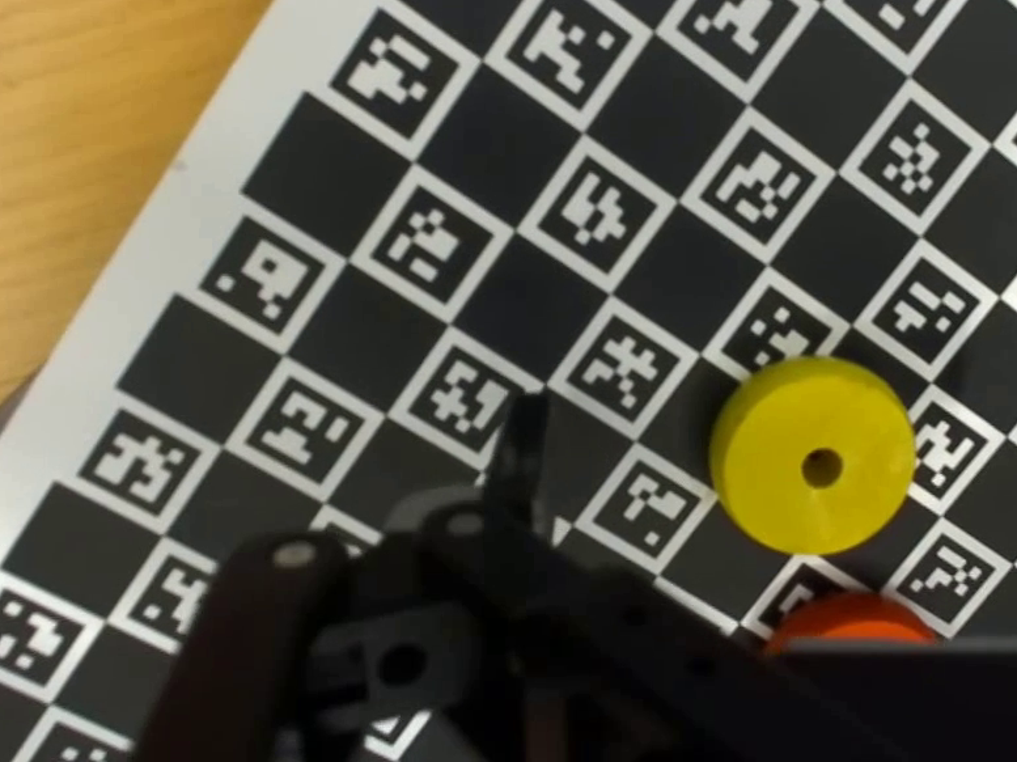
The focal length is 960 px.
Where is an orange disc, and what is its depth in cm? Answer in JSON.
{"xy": [855, 616], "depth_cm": 18.1}
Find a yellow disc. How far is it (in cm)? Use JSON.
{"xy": [814, 443], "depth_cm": 16.9}
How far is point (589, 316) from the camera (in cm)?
16.8
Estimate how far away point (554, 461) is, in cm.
17.4
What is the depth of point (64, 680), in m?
0.174
